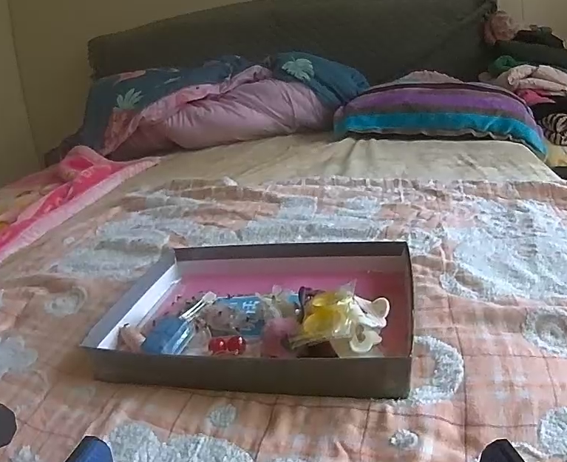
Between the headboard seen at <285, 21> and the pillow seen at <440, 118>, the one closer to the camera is the pillow.
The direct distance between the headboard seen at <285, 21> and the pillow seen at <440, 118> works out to 1.21 meters.
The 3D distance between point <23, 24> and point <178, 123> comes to 2.07 meters.
